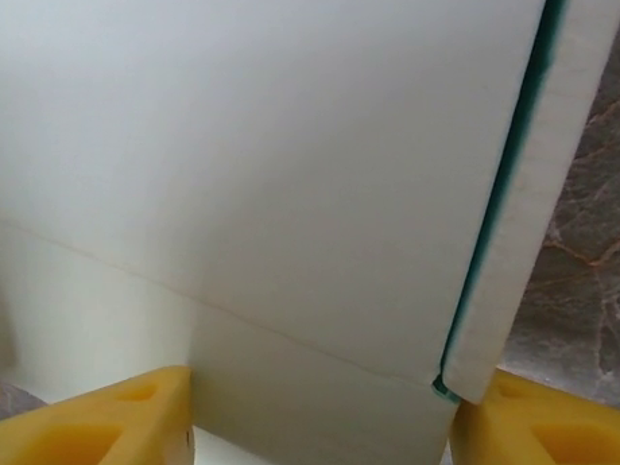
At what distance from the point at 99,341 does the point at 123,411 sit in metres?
0.034

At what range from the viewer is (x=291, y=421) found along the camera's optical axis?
0.293 feet

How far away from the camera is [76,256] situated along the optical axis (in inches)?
4.01

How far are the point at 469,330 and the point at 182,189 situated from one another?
1.95 inches

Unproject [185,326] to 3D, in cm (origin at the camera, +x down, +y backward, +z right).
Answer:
(1.6, -9.4, -2.2)

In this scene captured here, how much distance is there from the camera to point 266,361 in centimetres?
8.8

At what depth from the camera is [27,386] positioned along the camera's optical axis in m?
0.118

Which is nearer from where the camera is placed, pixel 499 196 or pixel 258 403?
pixel 499 196

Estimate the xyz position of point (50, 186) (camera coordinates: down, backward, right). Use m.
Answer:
(-0.009, -0.101, -0.049)

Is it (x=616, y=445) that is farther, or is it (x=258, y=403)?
(x=258, y=403)

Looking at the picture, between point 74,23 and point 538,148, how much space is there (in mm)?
78

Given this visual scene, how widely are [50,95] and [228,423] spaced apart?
0.221 feet

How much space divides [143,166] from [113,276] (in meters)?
0.023

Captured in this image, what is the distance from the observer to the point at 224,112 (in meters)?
0.080

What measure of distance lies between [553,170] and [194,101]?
2.09 inches

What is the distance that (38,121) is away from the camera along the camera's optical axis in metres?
0.098

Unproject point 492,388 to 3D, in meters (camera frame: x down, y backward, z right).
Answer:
(0.024, -0.081, 0.028)

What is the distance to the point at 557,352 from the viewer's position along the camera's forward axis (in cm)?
10.9

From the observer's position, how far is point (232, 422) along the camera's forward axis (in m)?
0.095

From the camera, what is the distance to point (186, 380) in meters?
0.086

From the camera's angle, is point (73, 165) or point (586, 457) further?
point (73, 165)
